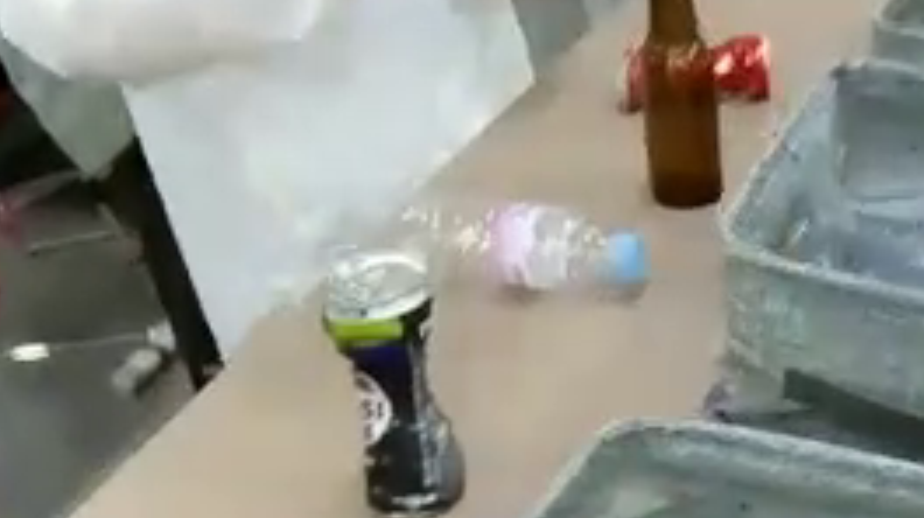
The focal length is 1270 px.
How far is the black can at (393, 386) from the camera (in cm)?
65.2
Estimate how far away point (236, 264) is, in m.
1.075
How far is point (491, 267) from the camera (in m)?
0.810
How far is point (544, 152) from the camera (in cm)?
97.5
